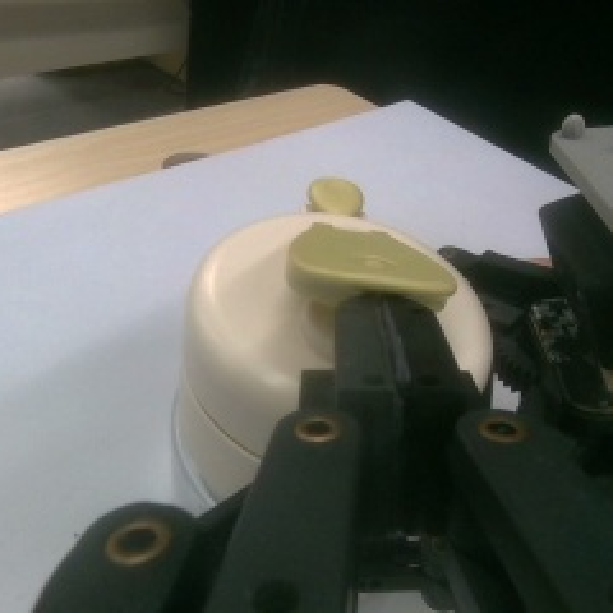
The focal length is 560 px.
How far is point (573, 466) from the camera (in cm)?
6.3
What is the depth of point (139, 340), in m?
0.263
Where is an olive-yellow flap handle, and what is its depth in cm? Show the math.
Pixel: (369, 261)
Edge pixels: (287, 264), (447, 268)
Apparent size = √((447 − 287)² + (268 − 264)²) = 160 px
Real size ≈ 3.2 cm
Depth = focal length × real size ÷ apparent size = 560 × 3.2 ÷ 160 = 11.2 cm
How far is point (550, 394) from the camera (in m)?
0.139
